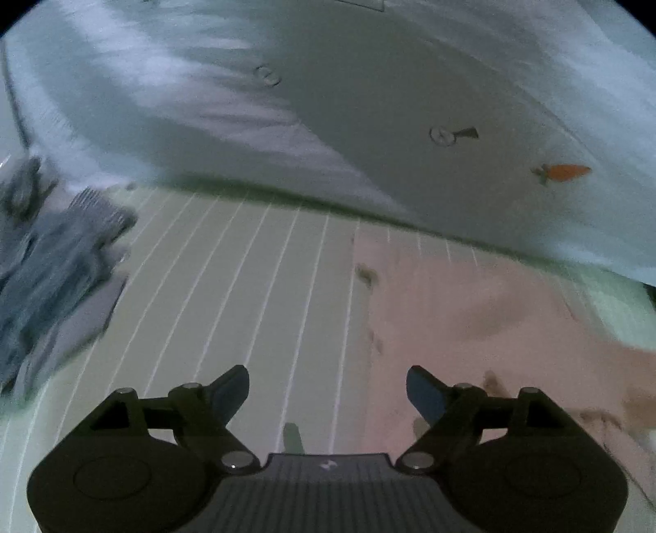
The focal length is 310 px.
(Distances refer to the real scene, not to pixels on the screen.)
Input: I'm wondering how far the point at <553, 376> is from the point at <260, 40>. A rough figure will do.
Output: 18 inches
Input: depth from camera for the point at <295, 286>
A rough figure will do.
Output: 12 inches
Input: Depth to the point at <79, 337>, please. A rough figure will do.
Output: 9 inches
